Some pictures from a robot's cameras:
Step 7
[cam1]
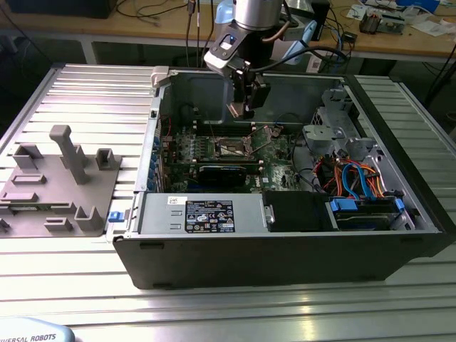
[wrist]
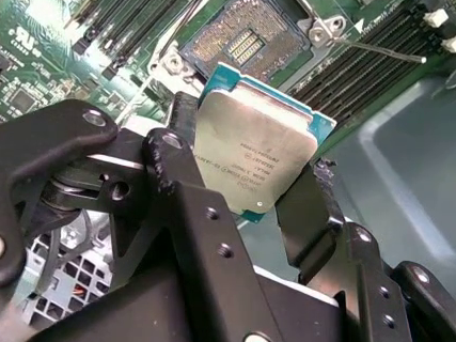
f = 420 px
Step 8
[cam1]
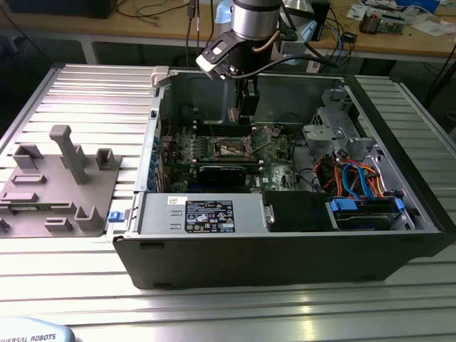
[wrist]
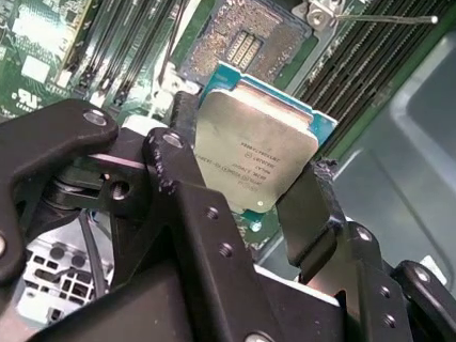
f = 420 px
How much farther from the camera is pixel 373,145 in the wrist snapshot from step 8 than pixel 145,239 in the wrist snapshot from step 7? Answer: 15.5 cm.
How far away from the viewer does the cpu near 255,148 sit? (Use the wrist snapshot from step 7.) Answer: Approximately 14.3 cm.
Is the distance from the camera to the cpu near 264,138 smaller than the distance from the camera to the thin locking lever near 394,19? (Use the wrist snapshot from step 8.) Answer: Yes.
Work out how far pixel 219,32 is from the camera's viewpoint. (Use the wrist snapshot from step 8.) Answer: Approximately 22.6 cm.
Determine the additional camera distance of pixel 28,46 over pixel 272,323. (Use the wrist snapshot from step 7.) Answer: Approximately 17.3 cm.
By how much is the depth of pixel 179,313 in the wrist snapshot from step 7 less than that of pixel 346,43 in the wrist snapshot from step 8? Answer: 16.3 cm.
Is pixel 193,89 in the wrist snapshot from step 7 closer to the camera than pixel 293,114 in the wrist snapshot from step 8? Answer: No.
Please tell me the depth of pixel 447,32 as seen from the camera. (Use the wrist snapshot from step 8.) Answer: Approximately 23.4 cm.
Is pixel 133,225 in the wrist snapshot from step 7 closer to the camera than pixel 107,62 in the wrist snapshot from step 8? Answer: Yes.
